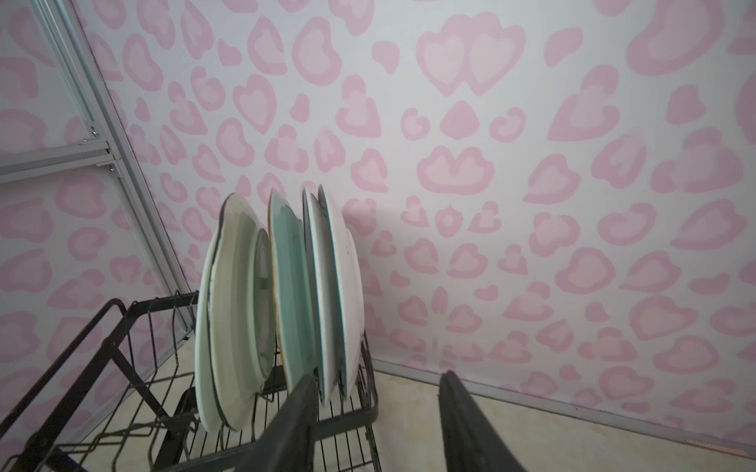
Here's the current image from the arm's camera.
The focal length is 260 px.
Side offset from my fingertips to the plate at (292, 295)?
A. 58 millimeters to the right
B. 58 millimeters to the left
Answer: B
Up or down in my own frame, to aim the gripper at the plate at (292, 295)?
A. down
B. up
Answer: A
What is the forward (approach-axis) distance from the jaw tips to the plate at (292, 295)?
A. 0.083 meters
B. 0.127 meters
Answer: A
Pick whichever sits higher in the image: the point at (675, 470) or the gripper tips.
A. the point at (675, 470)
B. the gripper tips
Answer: B
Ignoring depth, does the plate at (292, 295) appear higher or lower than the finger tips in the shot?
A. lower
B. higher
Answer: B
